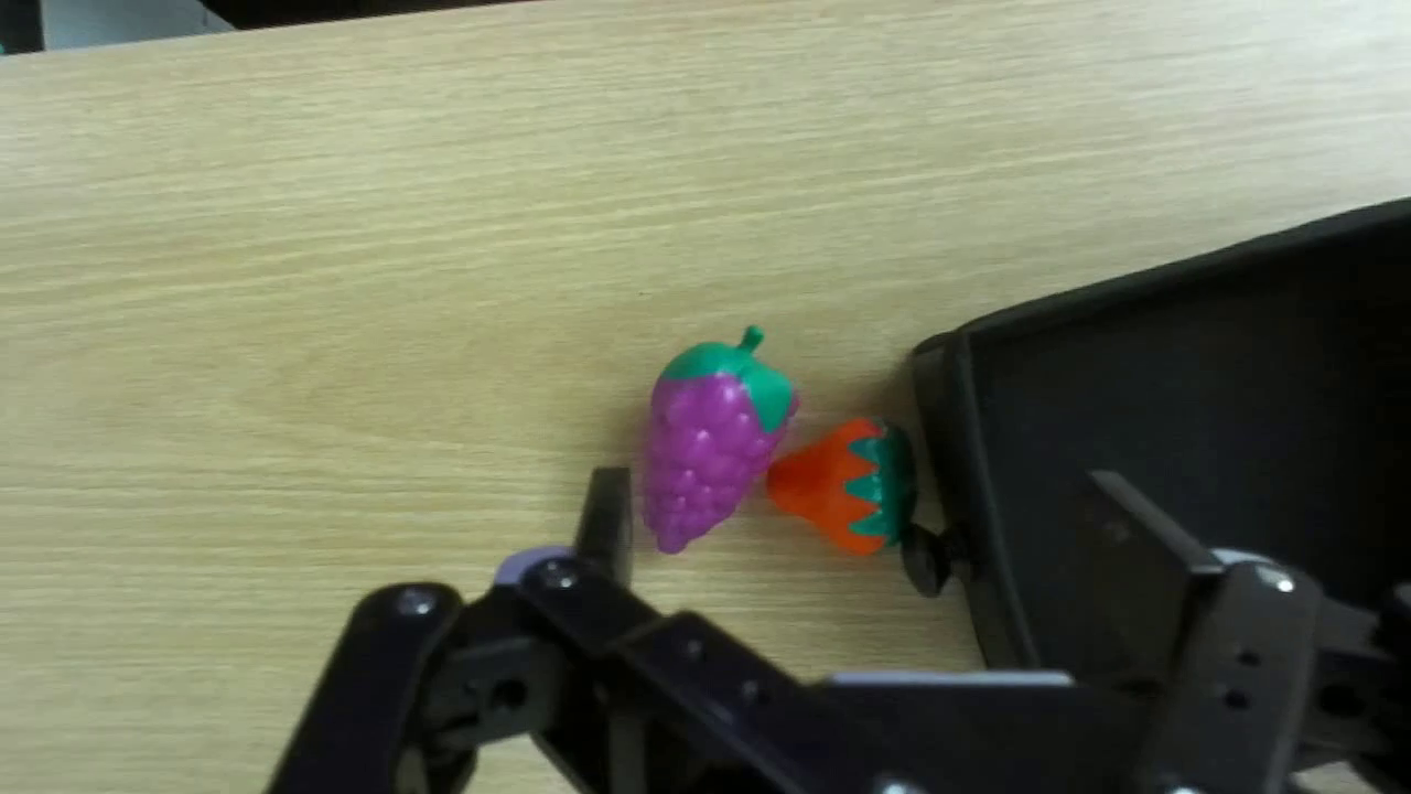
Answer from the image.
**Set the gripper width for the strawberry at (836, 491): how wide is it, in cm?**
Roughly 4.1 cm

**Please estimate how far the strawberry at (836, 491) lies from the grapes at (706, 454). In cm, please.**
Roughly 4.5 cm

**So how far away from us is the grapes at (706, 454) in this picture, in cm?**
Roughly 24.3 cm

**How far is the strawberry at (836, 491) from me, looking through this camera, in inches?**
Roughly 10.1 in

